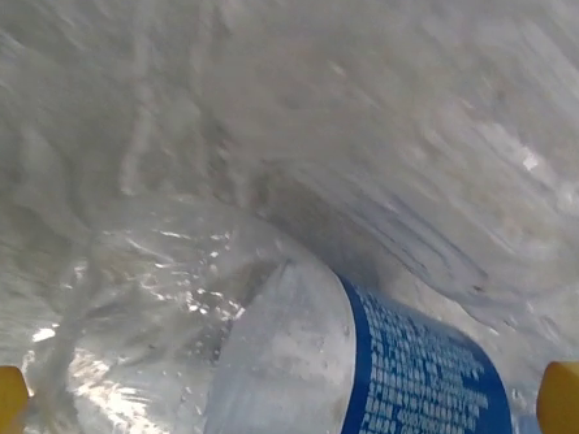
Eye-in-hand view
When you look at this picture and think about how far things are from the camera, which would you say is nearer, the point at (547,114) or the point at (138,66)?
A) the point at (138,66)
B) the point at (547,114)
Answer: A)
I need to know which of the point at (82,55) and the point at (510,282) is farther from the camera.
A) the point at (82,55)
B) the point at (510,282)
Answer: B)
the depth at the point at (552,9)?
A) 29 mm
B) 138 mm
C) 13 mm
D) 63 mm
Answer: B)
